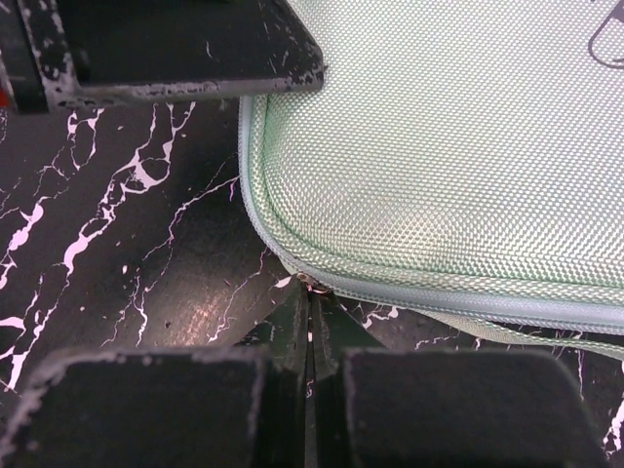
> So is point column 522, row 32 further from the camera than 65 mm, would you say? Return a boolean.
True
> Is point column 124, row 326 set back farther from the camera than point column 277, row 151? Return a boolean.
True
> Is the separation between point column 244, row 224 and the camera under 300 mm? Return a boolean.
True
